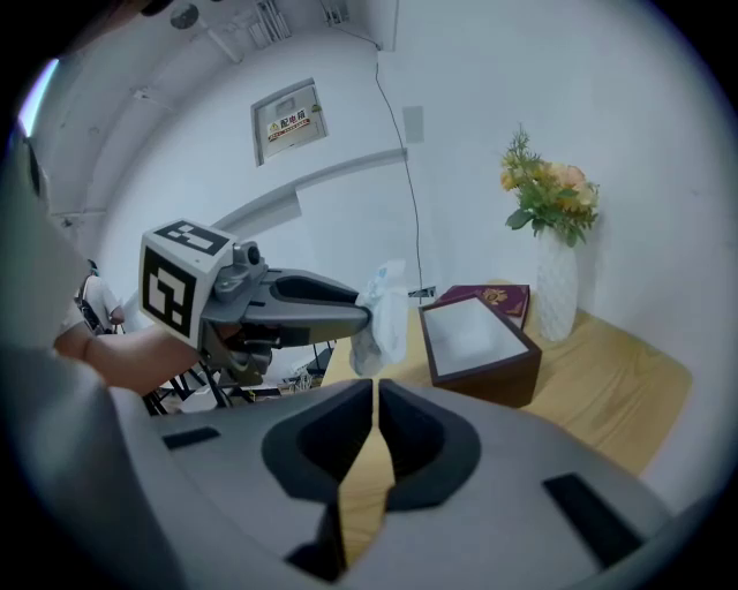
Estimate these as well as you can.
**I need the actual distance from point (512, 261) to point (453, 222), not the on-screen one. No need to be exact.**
16 in or so.

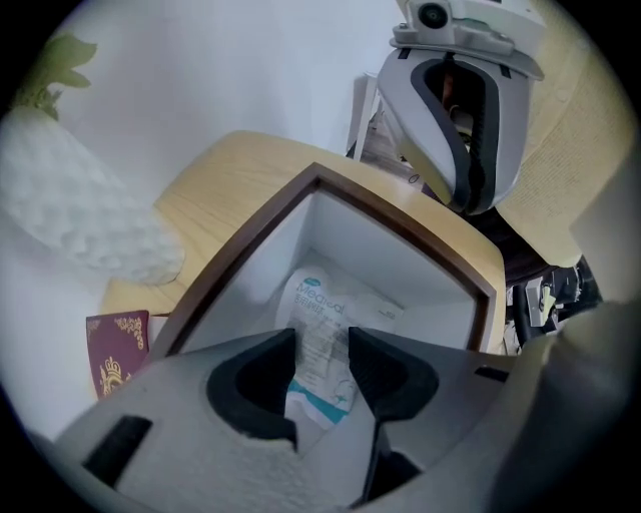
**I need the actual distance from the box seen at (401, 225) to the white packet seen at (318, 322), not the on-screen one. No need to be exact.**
3 in or so.

